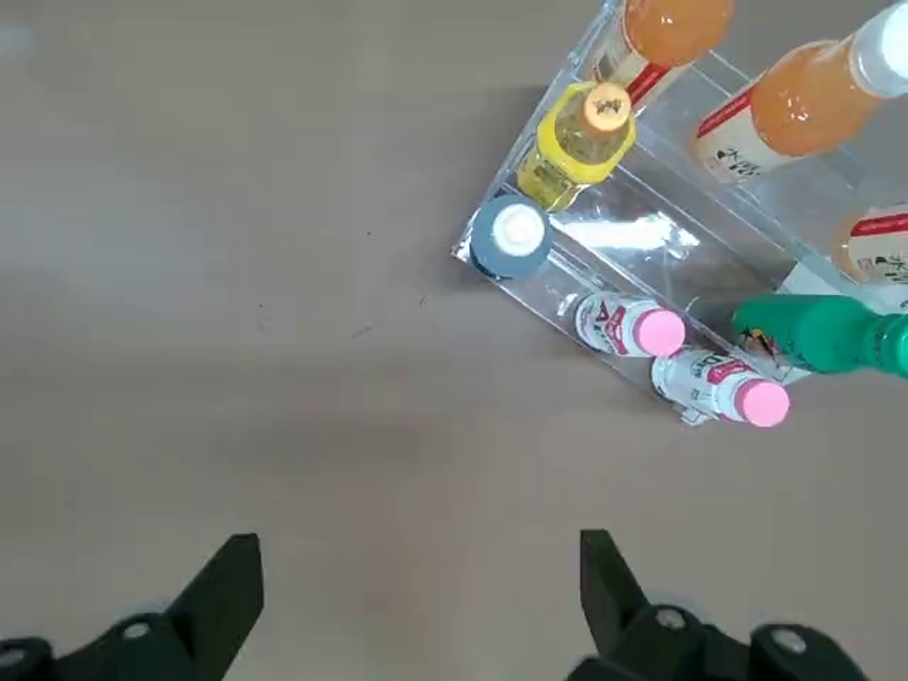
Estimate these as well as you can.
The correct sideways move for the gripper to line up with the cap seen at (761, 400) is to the right.
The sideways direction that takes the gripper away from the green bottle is left.
